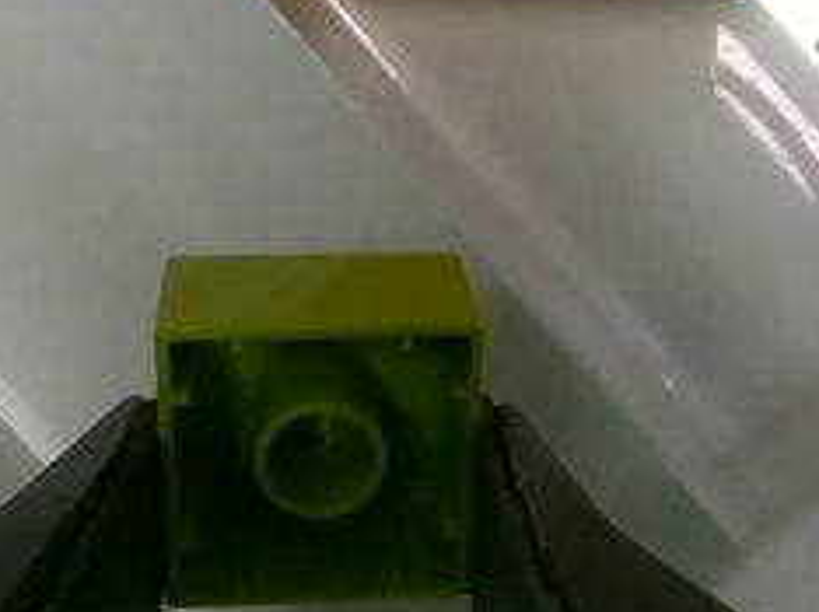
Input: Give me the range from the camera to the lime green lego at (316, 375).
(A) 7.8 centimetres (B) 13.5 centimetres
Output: (B) 13.5 centimetres
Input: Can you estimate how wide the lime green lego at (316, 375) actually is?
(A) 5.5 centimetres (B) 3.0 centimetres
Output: (B) 3.0 centimetres
